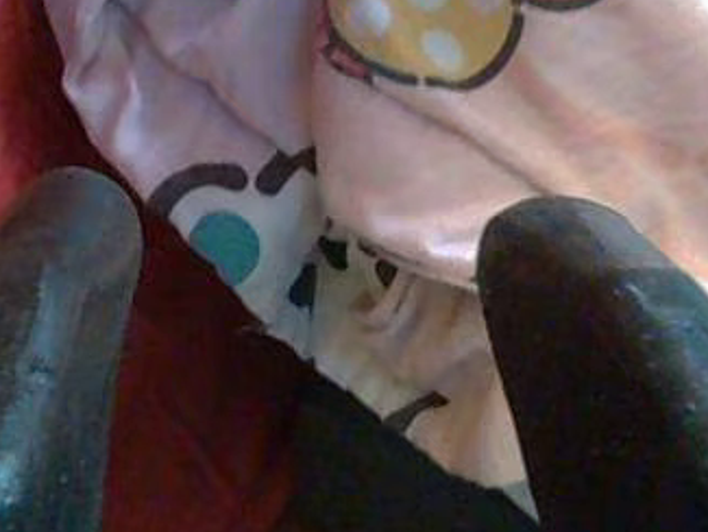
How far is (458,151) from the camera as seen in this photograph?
10.39 inches

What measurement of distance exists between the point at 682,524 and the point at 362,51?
0.215 m

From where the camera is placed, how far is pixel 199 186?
289 mm

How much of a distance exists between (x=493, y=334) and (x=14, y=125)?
9.29 inches

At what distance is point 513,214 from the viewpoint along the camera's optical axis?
0.337 ft

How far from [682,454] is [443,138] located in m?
0.204

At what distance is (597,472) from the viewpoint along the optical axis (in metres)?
0.079

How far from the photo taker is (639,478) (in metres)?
0.072

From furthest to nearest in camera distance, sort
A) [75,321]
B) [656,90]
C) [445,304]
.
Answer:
1. [445,304]
2. [656,90]
3. [75,321]

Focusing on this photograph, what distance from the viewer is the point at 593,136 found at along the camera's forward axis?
26.1 centimetres

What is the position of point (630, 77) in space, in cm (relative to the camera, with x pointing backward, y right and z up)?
(-25.8, 7.8, 5.4)

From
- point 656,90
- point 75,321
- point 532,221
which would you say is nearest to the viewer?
point 75,321

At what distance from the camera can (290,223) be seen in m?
0.291

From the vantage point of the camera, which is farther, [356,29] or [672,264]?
[356,29]

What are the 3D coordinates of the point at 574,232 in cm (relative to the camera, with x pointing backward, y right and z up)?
(-9.1, 2.2, 0.3)

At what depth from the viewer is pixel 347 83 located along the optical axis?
267 mm

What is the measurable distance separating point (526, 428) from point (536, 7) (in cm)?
18.8

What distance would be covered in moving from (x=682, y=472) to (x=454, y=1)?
0.218 m

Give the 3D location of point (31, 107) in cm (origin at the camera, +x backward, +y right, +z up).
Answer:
(-29.9, -11.5, 5.6)

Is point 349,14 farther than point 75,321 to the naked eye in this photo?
Yes

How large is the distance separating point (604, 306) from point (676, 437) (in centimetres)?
1.5

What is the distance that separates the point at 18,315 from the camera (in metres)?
0.067

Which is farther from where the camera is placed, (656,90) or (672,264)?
(656,90)
